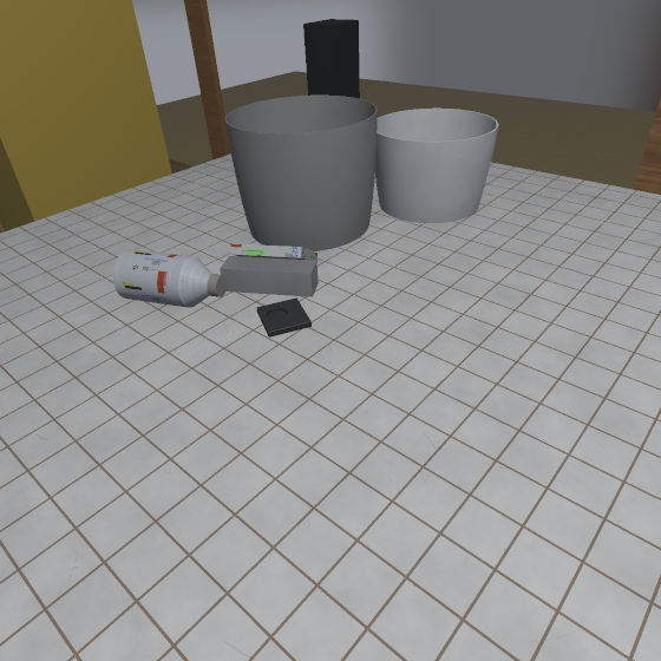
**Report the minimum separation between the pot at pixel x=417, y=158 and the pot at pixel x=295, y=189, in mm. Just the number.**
8

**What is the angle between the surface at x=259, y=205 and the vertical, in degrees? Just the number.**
5

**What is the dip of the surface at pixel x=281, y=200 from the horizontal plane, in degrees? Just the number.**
86

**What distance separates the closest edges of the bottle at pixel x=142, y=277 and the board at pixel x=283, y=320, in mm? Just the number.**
48

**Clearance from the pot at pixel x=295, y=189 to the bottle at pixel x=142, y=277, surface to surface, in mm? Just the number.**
144

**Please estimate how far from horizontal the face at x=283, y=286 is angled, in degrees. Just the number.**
90

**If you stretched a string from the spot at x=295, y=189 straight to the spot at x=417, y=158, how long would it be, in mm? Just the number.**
210

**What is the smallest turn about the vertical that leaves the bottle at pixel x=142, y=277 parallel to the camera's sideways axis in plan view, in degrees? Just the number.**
17

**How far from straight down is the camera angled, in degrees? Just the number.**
54

